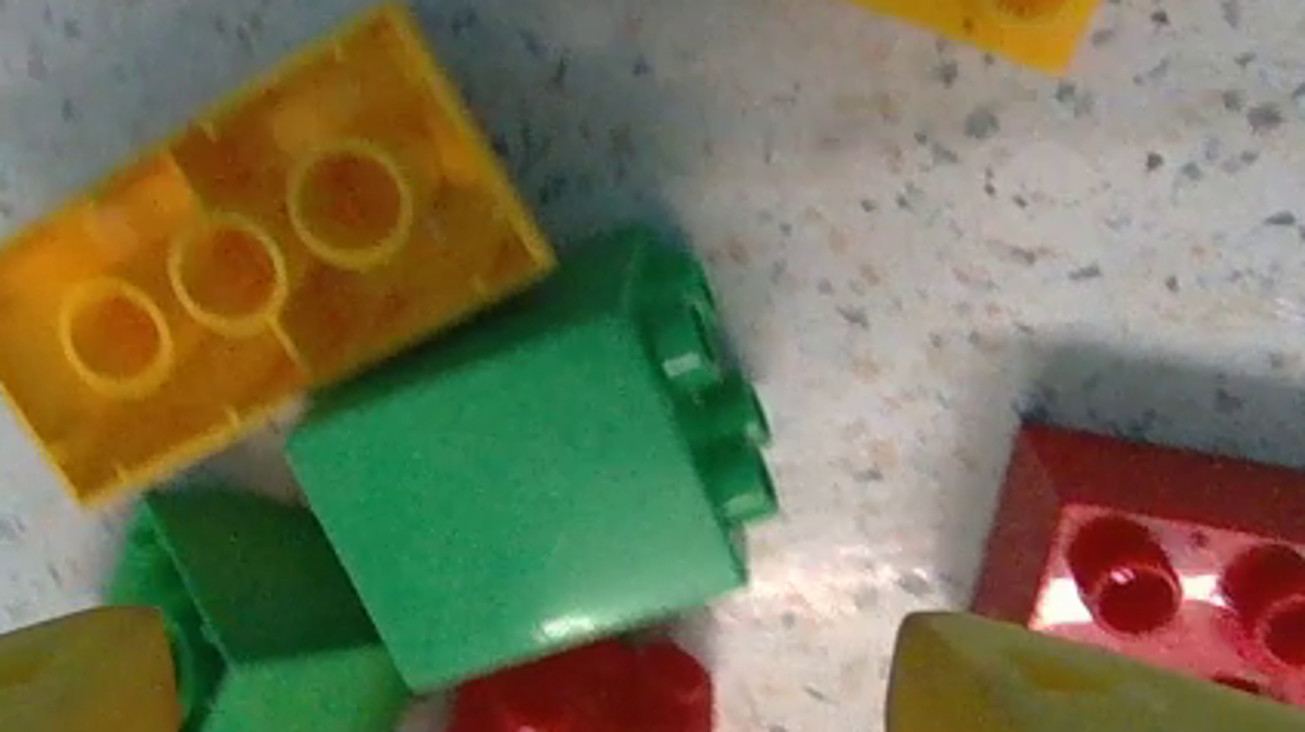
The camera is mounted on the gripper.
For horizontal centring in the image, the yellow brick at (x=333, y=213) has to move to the right.
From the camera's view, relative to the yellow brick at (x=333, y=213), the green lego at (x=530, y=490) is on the right.
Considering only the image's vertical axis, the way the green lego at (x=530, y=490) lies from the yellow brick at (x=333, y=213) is down.
